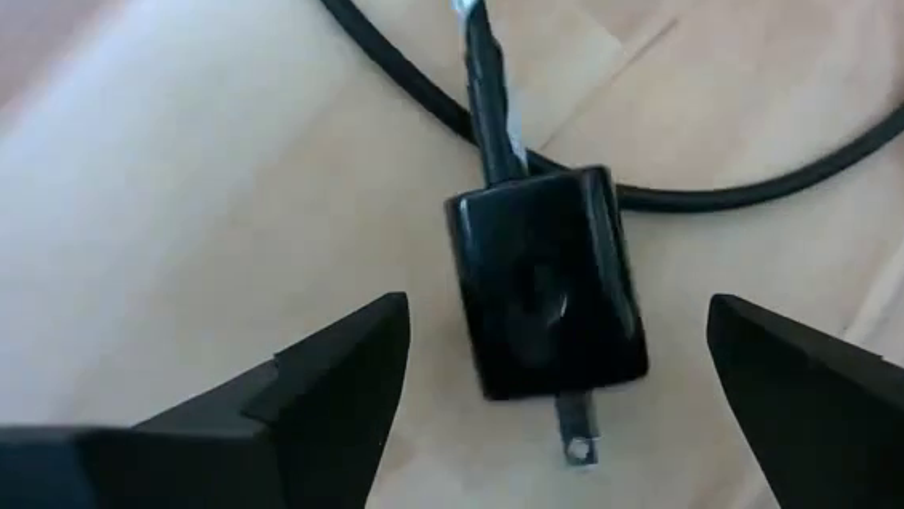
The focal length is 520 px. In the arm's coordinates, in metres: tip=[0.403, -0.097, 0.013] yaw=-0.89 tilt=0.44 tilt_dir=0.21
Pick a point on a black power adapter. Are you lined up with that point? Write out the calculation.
Black power adapter: at (544, 276)
Where the gripper would land: (561, 316)
Offset right in the picture ~ -0.008 m
Offset up in the picture ~ 0.009 m
Picture right, in the arm's axes = (cos(yaw), sin(yaw)) = (cos(-0.89), sin(-0.89)) = (0.629, -0.777)
Picture up, in the arm's axes = (-sin(yaw), cos(yaw)) = (0.777, 0.629)
Move = offset right * picture right + offset up * picture up = -0.008 * (0.629, -0.777) + 0.009 * (0.777, 0.629) = (0.002, 0.012) m
New position = tip + move = (0.403, -0.097) + (0.002, 0.012) = (0.405, -0.085) m
Distance to move = sqrt(0.002**2 + 0.012**2) = 0.012 m
Lined up (within 0.02 m)? 0.012 < 0.02, so yes
